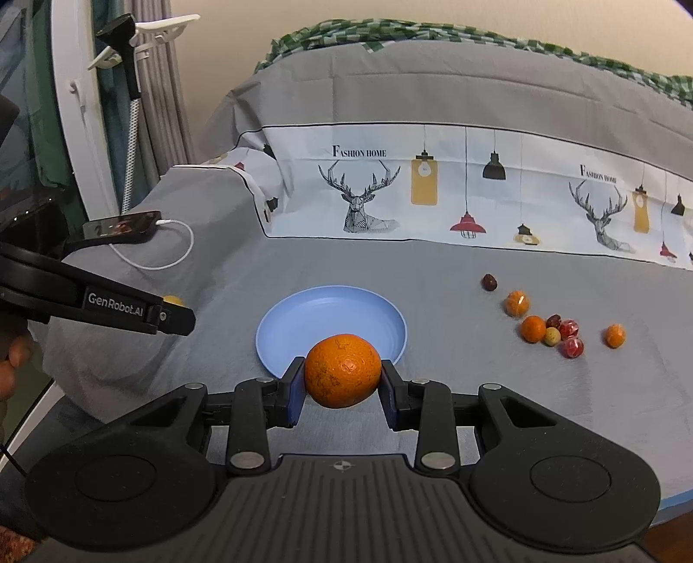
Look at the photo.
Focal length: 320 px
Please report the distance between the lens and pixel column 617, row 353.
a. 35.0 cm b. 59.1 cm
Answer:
a. 35.0 cm
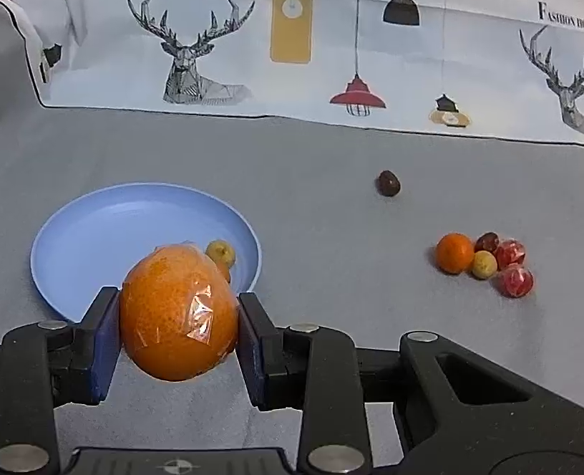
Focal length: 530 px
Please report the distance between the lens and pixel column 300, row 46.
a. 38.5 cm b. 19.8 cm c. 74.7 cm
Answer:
c. 74.7 cm
